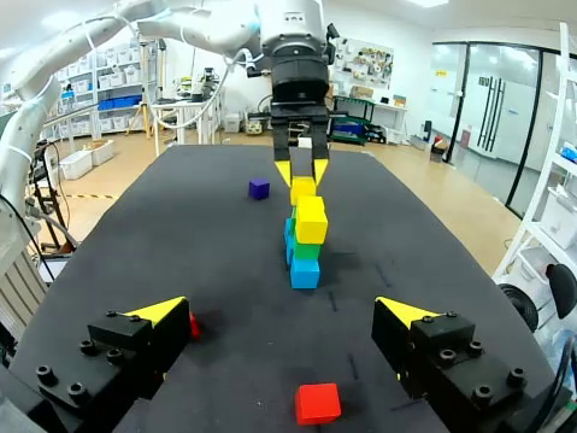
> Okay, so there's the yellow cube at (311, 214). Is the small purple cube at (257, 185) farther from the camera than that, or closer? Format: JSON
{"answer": "farther"}
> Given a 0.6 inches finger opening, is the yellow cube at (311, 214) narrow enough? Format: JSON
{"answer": false}
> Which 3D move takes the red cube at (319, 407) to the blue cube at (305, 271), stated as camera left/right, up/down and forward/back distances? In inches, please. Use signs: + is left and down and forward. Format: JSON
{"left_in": 0.2, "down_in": -3.1, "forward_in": 5.5}
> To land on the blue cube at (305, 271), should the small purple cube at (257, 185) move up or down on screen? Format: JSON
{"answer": "down"}
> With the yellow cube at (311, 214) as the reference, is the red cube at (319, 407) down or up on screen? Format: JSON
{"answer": "down"}
